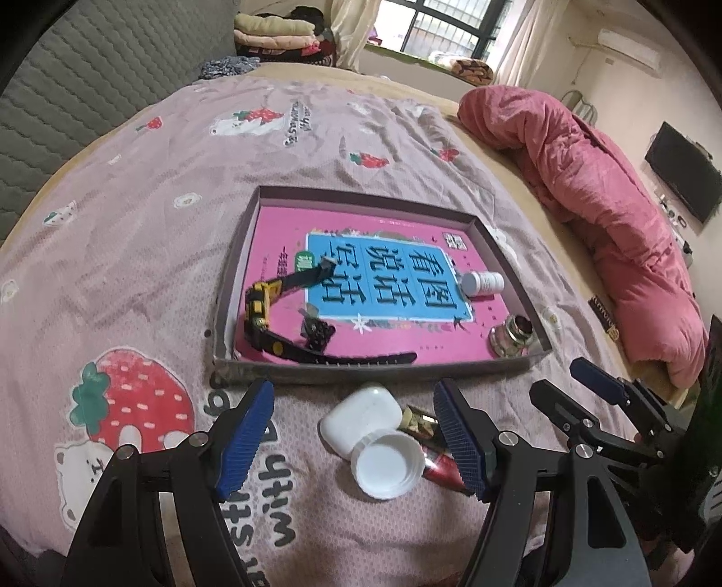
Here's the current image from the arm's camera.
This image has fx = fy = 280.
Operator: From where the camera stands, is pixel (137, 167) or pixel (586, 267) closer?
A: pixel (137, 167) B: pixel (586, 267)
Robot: A
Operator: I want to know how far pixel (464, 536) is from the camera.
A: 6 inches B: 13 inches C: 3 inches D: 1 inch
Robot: A
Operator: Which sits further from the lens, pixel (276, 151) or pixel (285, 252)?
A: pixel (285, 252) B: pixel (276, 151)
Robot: B
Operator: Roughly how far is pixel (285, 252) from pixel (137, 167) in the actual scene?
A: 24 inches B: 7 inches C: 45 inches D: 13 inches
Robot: D
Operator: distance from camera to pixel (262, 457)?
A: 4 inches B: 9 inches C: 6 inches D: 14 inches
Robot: C
